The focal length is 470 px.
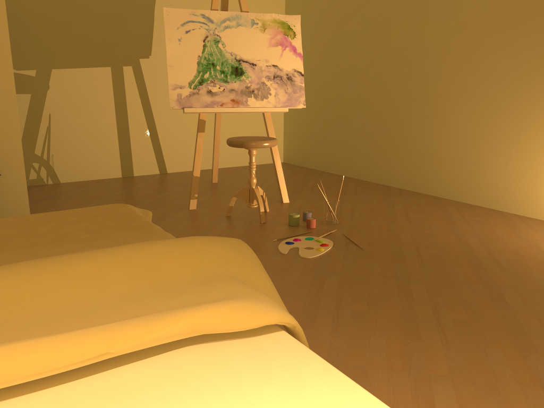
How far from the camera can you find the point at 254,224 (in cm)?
314

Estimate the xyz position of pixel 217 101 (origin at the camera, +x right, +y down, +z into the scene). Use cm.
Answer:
(-40, -76, 348)

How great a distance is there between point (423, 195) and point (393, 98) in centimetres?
93

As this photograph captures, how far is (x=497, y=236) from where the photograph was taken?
2.92m

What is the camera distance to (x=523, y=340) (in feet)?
5.57

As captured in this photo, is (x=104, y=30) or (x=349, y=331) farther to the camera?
(x=104, y=30)

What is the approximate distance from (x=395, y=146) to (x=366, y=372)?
3129 millimetres

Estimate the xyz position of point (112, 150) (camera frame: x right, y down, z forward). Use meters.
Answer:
(-1.58, -0.53, 4.68)

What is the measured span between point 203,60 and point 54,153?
6.19 feet

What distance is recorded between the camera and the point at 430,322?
182 cm

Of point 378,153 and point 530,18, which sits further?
point 378,153

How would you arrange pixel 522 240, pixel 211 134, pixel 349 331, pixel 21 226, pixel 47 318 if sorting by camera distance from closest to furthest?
pixel 47 318 < pixel 21 226 < pixel 349 331 < pixel 522 240 < pixel 211 134

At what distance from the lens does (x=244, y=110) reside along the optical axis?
3.53 meters

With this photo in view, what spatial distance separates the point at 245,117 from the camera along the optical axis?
17.8 feet

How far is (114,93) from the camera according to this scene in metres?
4.58

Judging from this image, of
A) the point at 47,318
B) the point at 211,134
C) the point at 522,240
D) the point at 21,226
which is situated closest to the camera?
the point at 47,318

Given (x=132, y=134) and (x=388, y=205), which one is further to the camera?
(x=132, y=134)

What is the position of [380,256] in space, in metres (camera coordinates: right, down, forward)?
(0.59, 0.28, 2.55)

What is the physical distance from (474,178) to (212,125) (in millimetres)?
2802

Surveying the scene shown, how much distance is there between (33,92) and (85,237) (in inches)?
131

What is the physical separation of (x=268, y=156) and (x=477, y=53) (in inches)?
108

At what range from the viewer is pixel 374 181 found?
459 centimetres

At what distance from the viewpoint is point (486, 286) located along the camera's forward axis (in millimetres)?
2163
